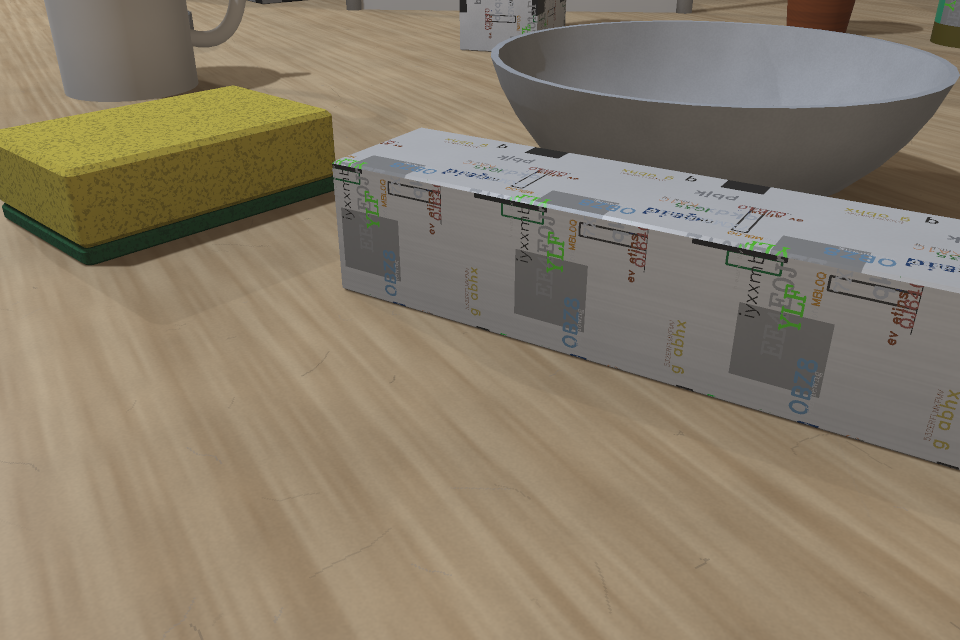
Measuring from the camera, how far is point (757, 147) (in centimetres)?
26.8

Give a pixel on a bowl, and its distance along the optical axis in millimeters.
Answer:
(725,77), 405 millimeters

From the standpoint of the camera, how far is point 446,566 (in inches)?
6.41

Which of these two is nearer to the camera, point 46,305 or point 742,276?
point 742,276

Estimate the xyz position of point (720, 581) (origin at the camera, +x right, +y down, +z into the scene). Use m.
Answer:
(0.045, 0.049, 0.159)

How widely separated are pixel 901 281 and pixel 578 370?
0.081 meters

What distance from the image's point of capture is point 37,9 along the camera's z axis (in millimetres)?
834

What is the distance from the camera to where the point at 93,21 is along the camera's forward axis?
0.474m

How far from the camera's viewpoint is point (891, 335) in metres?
0.184

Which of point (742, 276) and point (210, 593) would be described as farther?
point (742, 276)

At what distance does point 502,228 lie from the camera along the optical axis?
8.99 inches

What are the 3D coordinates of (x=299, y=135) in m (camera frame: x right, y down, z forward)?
(-0.070, -0.072, 0.333)

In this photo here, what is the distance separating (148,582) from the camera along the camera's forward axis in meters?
0.159

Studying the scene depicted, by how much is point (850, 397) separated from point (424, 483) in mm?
99

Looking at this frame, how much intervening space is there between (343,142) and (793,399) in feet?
0.919

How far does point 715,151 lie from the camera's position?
0.271 m

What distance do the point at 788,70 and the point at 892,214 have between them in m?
0.205

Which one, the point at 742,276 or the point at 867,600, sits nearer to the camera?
the point at 867,600
